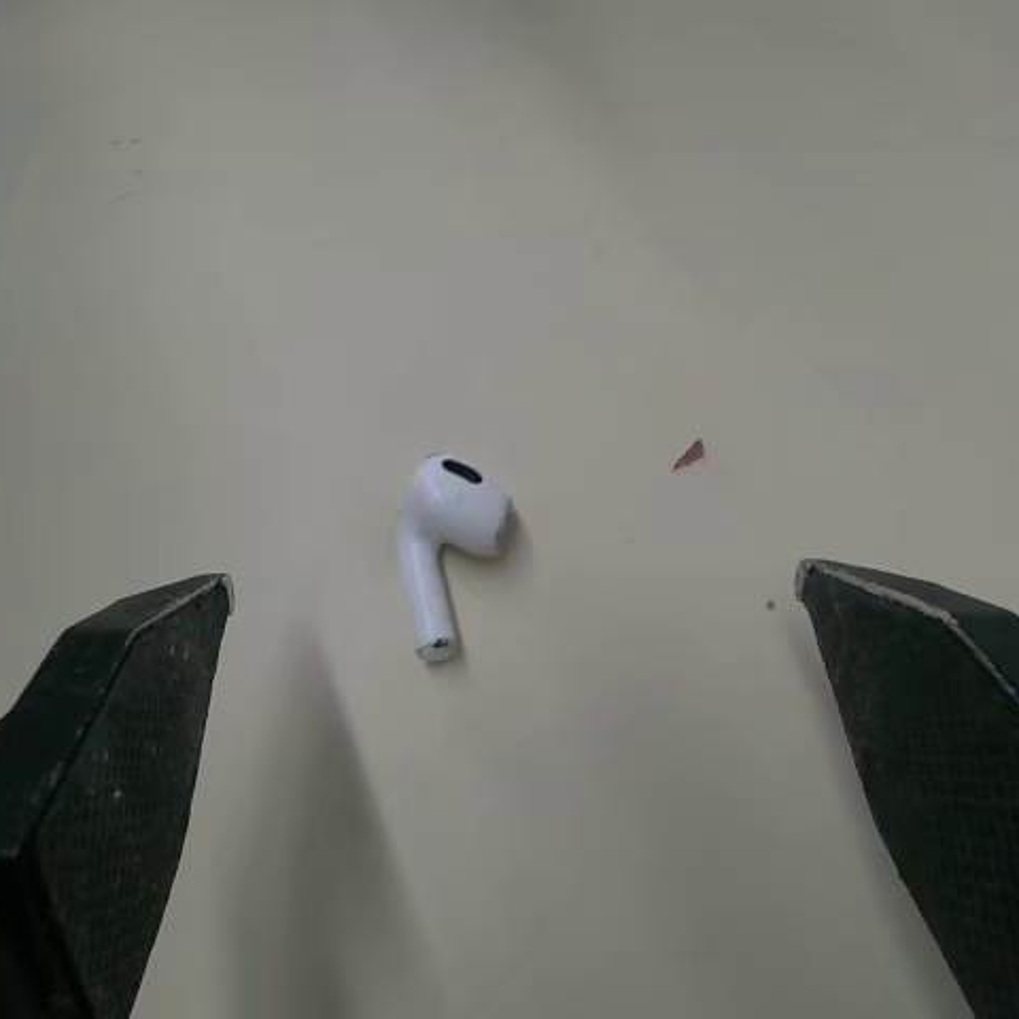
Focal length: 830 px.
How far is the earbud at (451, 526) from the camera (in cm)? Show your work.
Physical span ≈ 2.7 cm
Edges: (414, 626), (474, 467)
Apparent span = √((474 − 414)² + (626 − 467)²) = 170 px
Distance from the camera = focal length × physical span ÷ apparent span = 830 × 2.7 ÷ 170 = 13.2 cm
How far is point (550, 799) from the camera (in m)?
0.11
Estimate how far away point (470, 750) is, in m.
0.12
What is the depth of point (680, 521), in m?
0.13
